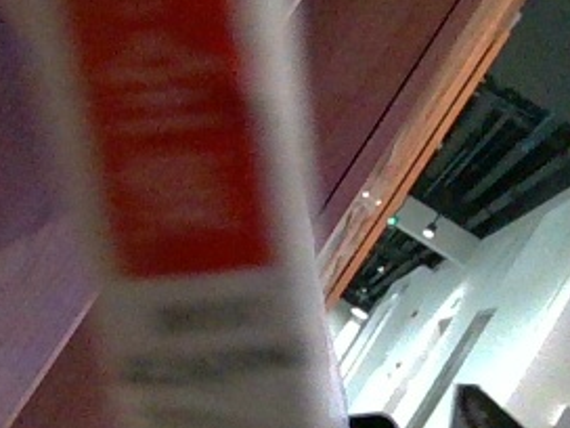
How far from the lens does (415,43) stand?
2.702 feet

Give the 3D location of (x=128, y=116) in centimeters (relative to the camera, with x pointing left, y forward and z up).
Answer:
(1.0, 5.2, 0.6)

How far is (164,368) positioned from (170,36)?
0.071 ft

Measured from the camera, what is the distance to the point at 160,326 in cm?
5.5

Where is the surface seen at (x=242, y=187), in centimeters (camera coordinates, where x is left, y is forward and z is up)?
(0.3, 5.4, 0.2)

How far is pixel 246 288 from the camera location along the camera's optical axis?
2.17 inches

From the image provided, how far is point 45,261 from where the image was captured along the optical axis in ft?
2.24

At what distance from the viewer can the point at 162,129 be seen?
53 mm

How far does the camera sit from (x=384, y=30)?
0.83 metres

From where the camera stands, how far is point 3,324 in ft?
2.22

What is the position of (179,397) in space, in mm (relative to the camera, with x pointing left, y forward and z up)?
(7, 56, -12)

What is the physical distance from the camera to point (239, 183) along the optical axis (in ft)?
0.18

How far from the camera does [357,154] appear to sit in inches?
31.94
